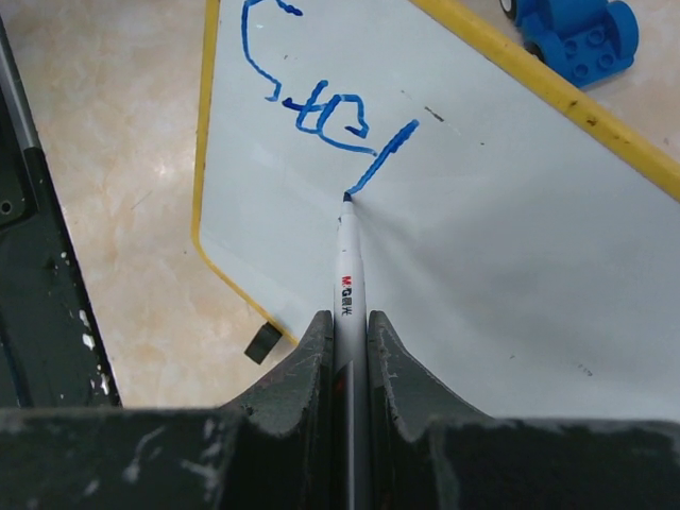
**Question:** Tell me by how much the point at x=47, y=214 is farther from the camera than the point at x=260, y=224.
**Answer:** by 4.3 inches

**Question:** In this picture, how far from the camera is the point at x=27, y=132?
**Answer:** Approximately 13.6 inches.

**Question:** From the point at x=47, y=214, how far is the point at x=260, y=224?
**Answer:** That's roughly 8.0 inches.

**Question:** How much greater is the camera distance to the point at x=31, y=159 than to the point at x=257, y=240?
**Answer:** About 4.0 inches further away.

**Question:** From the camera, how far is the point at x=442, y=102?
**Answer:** About 5.3 inches.

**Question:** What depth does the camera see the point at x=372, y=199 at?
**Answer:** The point at x=372, y=199 sits about 6.9 inches away.

